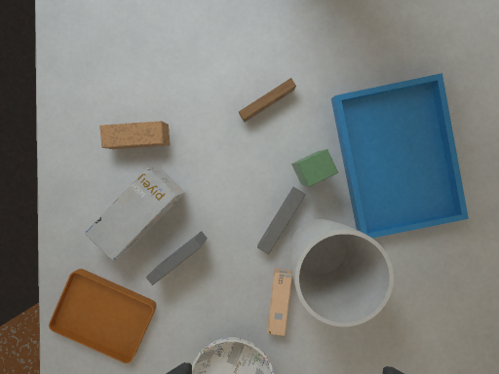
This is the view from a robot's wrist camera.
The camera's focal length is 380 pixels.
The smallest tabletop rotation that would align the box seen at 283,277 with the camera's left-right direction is 84 deg.
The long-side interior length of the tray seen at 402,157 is 6 inches.
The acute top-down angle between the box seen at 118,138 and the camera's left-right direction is 4 deg.
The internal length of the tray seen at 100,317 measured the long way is 4 inches.
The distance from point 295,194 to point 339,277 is 4 inches.
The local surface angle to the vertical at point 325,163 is 90 deg.
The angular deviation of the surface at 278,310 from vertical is 90 deg.
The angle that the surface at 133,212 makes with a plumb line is 90 deg.
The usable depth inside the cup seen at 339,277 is 5 inches.
